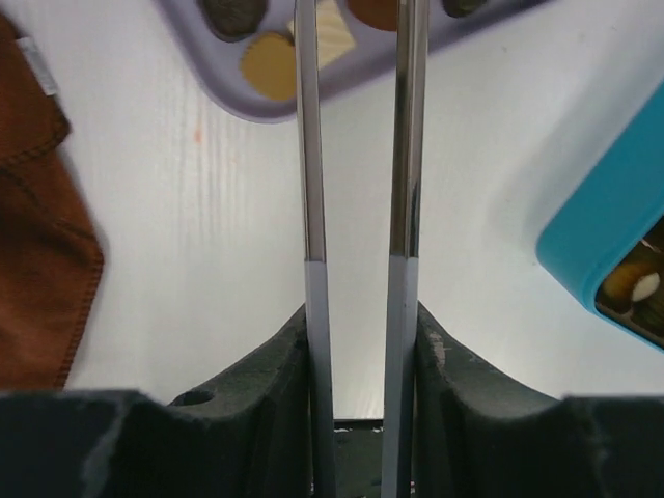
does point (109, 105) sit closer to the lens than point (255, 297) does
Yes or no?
Yes.

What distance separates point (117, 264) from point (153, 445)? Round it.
10 in.

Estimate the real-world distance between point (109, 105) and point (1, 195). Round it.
3 in.

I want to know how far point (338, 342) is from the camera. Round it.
12 in.

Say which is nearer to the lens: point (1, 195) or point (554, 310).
Point (1, 195).

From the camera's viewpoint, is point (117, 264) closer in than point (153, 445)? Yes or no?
No.

